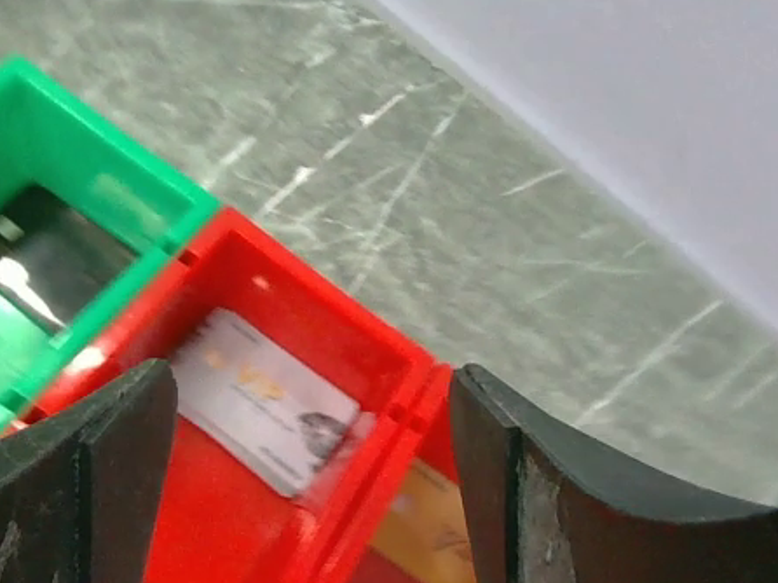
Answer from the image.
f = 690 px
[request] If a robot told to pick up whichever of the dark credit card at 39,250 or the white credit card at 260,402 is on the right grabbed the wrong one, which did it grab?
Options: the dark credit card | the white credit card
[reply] the dark credit card
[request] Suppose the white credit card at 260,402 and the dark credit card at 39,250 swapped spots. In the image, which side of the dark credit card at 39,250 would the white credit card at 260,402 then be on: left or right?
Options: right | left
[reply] left
